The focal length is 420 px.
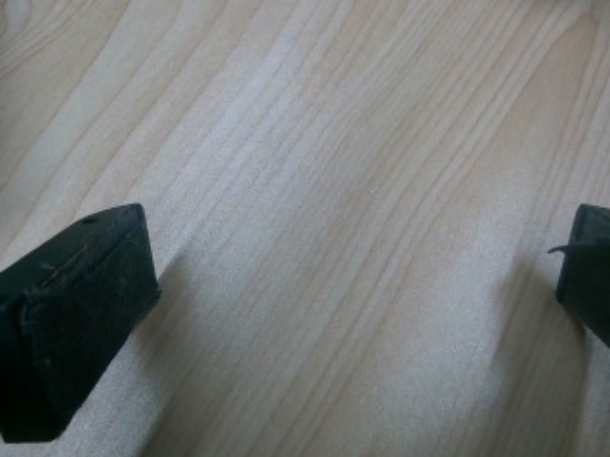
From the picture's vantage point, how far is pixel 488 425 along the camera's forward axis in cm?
8.4

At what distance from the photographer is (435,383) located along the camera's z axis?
0.088 m

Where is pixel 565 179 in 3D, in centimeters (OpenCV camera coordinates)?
(6.8, -1.3, 10.4)

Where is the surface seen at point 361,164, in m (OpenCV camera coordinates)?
(0.015, -0.017, 0.109)

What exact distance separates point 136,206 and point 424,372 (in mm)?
69

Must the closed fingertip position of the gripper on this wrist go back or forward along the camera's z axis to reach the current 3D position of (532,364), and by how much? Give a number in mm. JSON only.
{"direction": "back", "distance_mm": 23}

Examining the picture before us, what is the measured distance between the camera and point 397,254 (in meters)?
0.099

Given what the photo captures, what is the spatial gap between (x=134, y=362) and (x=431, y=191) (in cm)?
8.1

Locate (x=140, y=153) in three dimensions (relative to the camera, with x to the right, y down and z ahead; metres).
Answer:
(-0.044, -0.020, 0.113)

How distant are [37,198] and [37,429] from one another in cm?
6.9

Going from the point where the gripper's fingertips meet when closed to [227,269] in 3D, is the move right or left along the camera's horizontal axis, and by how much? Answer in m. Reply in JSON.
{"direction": "left", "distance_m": 0.034}

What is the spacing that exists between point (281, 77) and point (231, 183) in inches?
1.44

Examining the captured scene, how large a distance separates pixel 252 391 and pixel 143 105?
0.083 meters

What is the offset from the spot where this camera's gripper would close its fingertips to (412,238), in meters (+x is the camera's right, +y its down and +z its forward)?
(0.010, 0.001, -0.010)

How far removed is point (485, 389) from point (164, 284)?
0.249 feet

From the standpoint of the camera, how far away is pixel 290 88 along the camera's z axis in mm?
119

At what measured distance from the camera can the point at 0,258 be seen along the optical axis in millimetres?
103

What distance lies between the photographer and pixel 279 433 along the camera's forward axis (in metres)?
0.086

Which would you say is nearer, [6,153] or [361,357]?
[361,357]

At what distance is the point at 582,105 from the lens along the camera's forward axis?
0.113 metres

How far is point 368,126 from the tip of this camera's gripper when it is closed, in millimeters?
30

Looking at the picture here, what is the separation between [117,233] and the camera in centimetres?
7.6

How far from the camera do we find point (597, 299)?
73mm

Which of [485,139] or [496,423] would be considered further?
[485,139]

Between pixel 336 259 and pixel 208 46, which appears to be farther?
pixel 208 46
